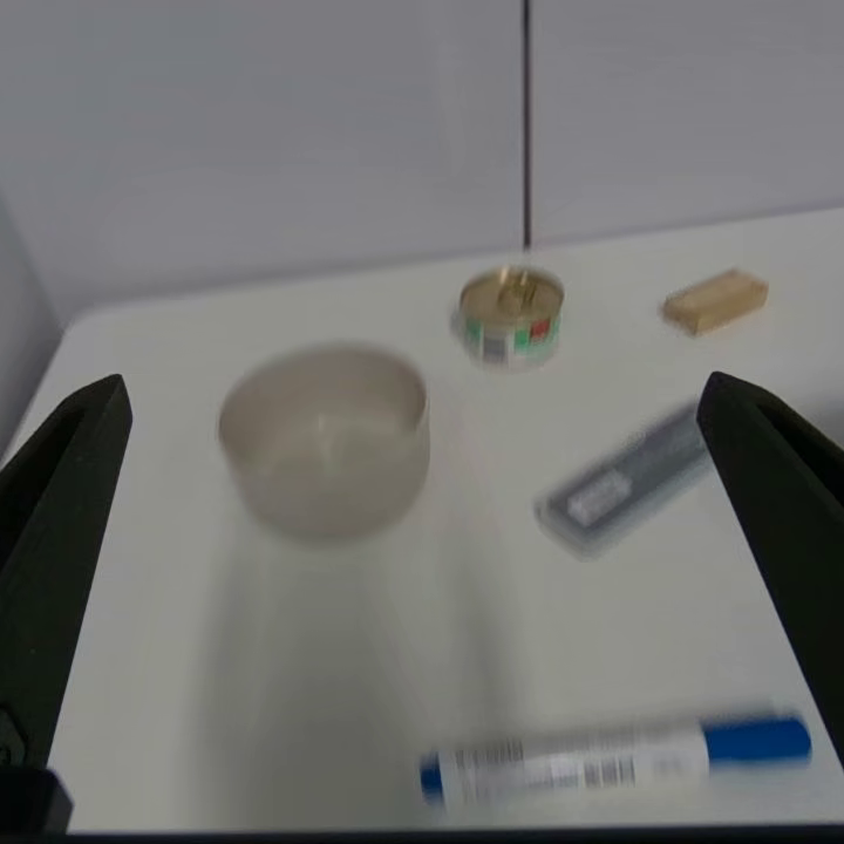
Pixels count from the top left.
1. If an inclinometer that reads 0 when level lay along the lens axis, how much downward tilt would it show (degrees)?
40
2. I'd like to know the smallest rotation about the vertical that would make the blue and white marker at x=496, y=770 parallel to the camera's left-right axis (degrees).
6
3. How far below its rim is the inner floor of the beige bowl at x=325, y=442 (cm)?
5
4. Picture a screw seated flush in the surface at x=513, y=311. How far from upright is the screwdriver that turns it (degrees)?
3
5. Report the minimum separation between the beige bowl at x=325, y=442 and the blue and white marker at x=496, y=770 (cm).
11
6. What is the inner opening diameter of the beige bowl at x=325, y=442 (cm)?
10
